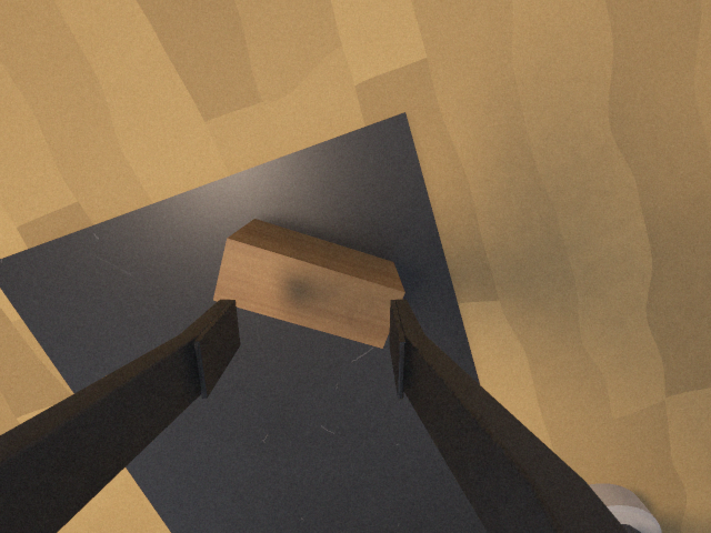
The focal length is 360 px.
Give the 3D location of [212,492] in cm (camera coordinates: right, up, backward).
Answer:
(-11.9, -18.8, -29.8)

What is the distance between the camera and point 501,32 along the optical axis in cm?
20.0

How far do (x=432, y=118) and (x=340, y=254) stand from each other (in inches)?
3.86

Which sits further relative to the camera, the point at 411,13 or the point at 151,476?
the point at 151,476

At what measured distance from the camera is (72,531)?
31.4 centimetres

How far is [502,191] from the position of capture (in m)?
0.227

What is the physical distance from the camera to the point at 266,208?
22.6cm

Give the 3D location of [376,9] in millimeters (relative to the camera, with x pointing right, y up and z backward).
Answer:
(11, 140, -196)

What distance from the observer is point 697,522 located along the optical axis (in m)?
0.319

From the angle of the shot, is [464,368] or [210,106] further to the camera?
[464,368]

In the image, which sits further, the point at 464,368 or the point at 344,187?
the point at 464,368

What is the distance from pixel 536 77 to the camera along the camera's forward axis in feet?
0.680

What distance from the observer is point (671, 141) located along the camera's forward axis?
0.719 ft

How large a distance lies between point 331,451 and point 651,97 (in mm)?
323

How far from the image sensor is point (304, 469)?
0.292 metres

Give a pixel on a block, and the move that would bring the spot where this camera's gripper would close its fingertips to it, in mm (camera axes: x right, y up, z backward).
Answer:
[309, 282], offset (-7, 14, -40)

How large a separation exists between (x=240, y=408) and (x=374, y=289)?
0.161 meters

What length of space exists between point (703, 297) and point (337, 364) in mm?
262
